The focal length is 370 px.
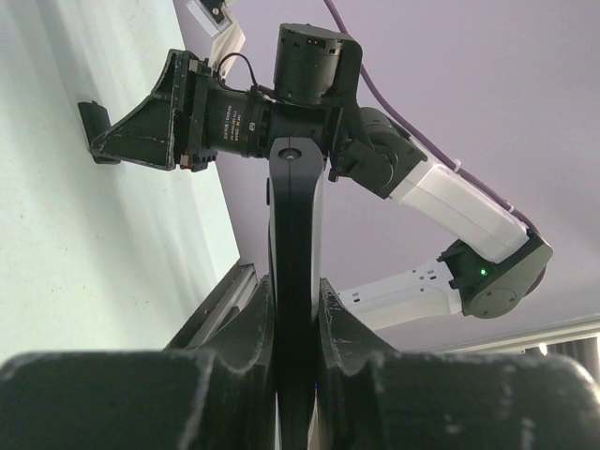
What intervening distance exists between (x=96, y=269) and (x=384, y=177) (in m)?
0.268

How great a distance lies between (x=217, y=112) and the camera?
1.059 feet

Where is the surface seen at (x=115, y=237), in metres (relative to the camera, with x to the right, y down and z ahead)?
(-0.179, 0.009, 0.347)

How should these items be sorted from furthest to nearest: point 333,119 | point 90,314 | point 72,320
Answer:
point 333,119 > point 90,314 > point 72,320

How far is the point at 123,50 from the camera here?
1.458 feet

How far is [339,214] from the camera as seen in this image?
813 mm

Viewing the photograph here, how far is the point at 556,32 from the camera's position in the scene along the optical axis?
70.8 centimetres

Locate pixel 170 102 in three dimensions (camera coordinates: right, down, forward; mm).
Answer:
(-115, -109, 315)

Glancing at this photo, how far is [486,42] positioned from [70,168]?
76.3 centimetres

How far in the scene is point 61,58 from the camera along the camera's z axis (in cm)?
32.2

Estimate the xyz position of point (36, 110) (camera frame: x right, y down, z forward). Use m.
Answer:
(-0.204, -0.090, 0.277)

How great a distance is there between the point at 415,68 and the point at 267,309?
757 mm

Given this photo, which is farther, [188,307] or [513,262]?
[188,307]

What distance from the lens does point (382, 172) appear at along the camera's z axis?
0.344 meters

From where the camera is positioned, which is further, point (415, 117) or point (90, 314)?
point (415, 117)

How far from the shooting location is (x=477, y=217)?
40.9cm

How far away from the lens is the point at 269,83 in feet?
2.521

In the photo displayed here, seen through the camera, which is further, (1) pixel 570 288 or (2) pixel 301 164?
(1) pixel 570 288

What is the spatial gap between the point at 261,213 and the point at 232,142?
1.611ft

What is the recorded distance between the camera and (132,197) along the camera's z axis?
15.57 inches

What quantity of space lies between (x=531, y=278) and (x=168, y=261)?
17.37 inches

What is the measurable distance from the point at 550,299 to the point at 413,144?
0.704 meters

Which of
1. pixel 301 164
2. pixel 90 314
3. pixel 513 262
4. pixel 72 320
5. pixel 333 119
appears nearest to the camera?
pixel 301 164
